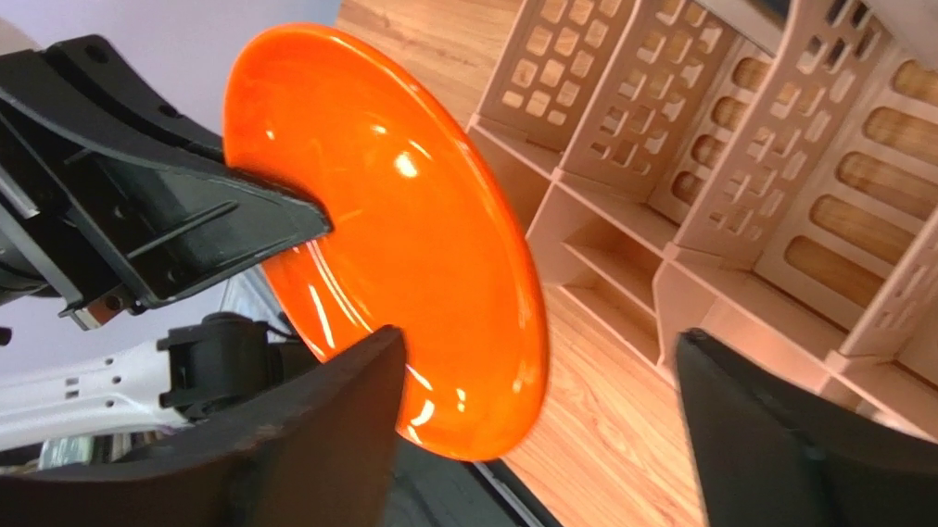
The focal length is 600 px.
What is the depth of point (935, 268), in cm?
23.1
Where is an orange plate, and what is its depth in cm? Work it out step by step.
Position in the image: (339, 130)
Edges: (268, 30), (506, 451)
Size in the image = √((506 − 268)² + (451 − 30)²) = 484 px
Actual size ≈ 14.2 cm
Depth = focal length × actual size / size in the image = 600 × 14.2 / 484 = 17.6 cm
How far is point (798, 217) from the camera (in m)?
0.306
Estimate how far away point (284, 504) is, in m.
0.082
